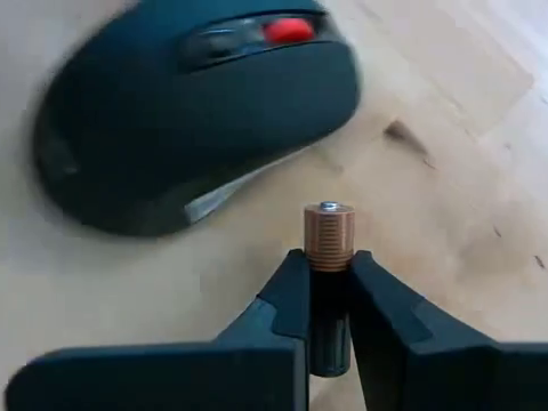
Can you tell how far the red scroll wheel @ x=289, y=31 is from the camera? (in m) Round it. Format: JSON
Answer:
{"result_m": 0.10}
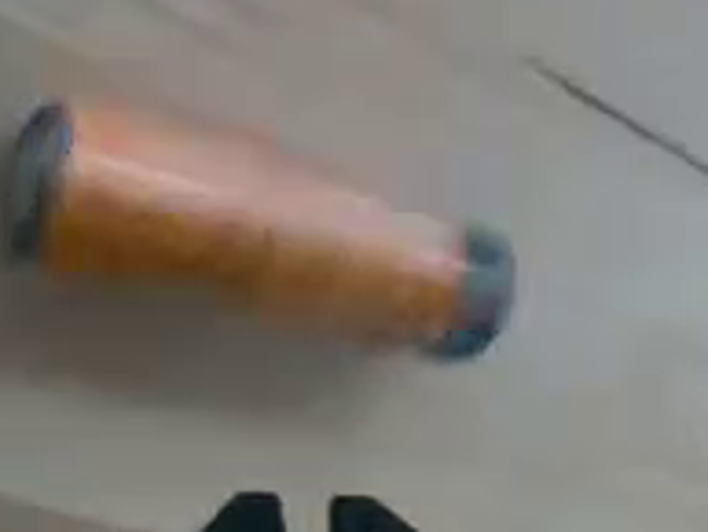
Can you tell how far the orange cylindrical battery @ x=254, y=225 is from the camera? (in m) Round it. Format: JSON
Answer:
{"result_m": 0.12}
